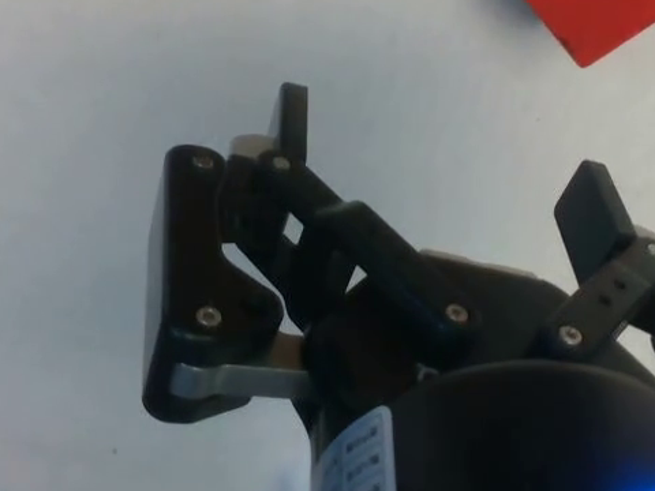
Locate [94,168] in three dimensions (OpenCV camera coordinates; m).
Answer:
(-0.116, -0.039, 0.419)

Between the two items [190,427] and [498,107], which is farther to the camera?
[190,427]

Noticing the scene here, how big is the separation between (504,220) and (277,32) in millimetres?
156

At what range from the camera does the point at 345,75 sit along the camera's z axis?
0.38m

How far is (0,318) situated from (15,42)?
0.627 ft

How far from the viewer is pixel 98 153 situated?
1.351ft

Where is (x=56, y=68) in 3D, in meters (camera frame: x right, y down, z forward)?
(-0.122, -0.080, 0.381)

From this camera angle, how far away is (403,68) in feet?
1.23

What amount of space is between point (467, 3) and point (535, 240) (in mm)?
145

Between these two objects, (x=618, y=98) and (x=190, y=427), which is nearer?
(x=618, y=98)

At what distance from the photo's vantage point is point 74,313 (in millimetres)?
493

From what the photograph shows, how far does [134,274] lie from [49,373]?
0.11 metres

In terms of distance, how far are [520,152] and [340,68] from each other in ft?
0.33

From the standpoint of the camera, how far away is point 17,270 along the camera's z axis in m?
0.47

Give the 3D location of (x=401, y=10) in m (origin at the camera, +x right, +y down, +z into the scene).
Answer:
(0.032, -0.100, 0.356)

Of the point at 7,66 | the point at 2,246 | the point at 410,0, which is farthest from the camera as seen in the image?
the point at 2,246

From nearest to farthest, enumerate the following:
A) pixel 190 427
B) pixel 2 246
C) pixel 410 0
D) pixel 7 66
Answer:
1. pixel 410 0
2. pixel 7 66
3. pixel 2 246
4. pixel 190 427

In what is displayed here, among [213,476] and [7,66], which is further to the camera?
[213,476]

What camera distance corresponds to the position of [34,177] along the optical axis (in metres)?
0.42

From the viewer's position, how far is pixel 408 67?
375 mm

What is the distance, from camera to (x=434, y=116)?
392 mm

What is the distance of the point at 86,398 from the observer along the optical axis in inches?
21.70

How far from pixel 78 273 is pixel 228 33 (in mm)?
179
